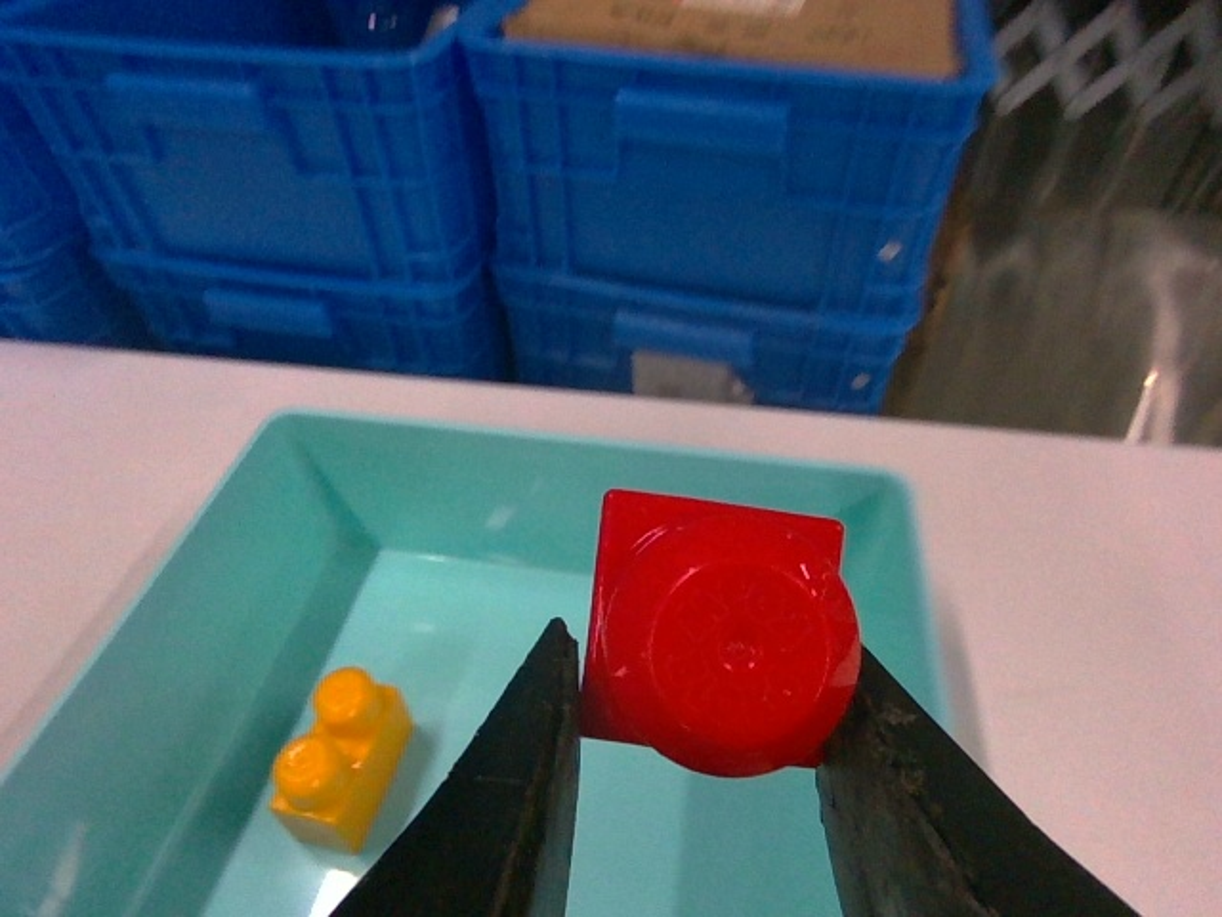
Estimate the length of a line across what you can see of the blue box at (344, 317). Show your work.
Physical size ≈ 30.4 cm
Edges: (137, 308), (500, 324)
Size in pixels = sqrt((500 - 137)^2 + (324 - 308)^2) = 363 px
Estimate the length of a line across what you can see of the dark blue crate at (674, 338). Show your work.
Physical size ≈ 29.5 cm
Edges: (510, 326), (897, 355)
Size in pixels = sqrt((897 - 510)^2 + (355 - 326)^2) = 388 px
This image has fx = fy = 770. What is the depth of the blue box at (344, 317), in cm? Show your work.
Depth = focal length * physical size / size in pixels = 770 * 30.4 / 363 = 64.5 cm
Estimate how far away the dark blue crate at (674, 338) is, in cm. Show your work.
Depth = focal length * physical size / size in pixels = 770 * 29.5 / 388 = 58.5 cm
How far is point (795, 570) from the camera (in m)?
0.085
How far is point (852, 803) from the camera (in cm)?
7.7
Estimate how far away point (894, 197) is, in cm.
46.6
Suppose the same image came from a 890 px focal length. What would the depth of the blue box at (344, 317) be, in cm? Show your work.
Depth = focal length * physical size / size in pixels = 890 * 30.4 / 363 = 74.5 cm
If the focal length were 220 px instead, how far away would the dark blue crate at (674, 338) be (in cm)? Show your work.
Depth = focal length * physical size / size in pixels = 220 * 29.5 / 388 = 16.7 cm
